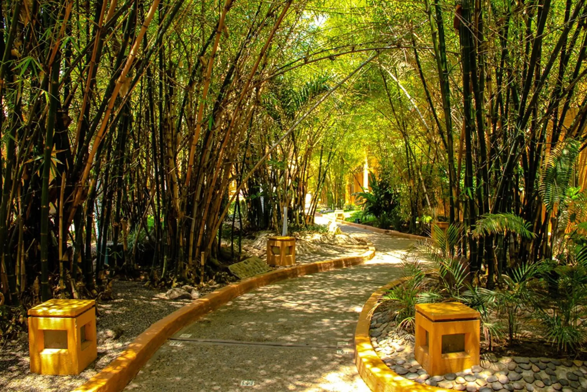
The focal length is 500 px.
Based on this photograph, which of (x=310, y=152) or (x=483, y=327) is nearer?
(x=483, y=327)

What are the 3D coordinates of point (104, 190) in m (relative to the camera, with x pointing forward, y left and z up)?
(4.41, 1.66, 0.05)

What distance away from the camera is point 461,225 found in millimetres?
4125

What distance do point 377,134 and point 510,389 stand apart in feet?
35.2

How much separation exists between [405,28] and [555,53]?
2.00 m

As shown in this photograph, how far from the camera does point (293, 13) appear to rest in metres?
6.15

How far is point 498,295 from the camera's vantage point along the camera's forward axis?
3.15 m

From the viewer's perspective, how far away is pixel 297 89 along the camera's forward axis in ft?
26.3

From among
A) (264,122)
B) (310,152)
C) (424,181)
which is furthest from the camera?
(424,181)

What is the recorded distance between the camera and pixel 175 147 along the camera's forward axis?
4.87 metres

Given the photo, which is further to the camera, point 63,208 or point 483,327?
point 63,208

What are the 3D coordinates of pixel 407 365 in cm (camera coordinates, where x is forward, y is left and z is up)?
(292, -66, -98)

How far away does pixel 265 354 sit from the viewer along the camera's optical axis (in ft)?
11.2

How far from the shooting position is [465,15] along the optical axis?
12.0 ft

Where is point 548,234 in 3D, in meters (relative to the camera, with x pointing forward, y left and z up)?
(4.56, -2.31, -0.35)

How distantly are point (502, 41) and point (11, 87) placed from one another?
146 inches

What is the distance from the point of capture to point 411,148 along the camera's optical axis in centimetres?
1135

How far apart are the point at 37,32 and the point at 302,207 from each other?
6.72 meters

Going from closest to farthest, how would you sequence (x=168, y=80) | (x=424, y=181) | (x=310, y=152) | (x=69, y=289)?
(x=69, y=289) < (x=168, y=80) < (x=310, y=152) < (x=424, y=181)

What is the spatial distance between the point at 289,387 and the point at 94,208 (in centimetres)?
334

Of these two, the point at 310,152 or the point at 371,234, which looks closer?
the point at 310,152

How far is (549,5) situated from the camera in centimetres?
326

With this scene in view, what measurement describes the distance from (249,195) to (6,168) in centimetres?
593
